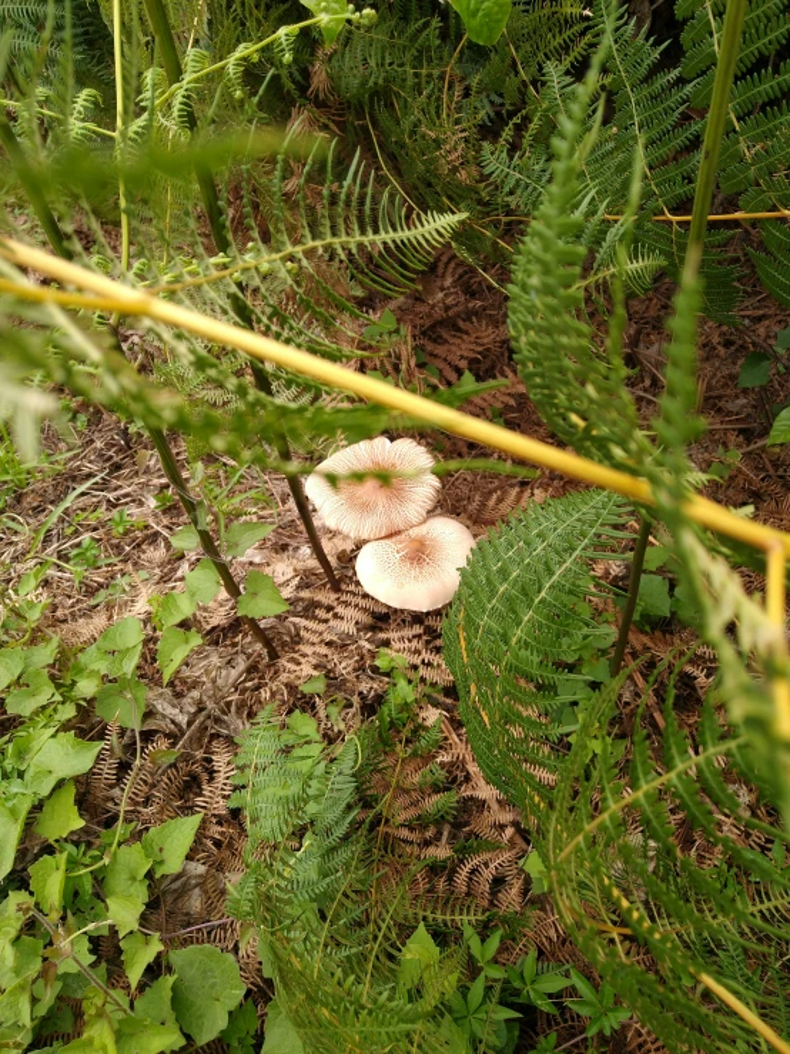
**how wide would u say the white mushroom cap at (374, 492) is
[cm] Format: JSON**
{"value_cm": 10.8}

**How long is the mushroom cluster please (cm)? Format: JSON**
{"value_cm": 15.3}

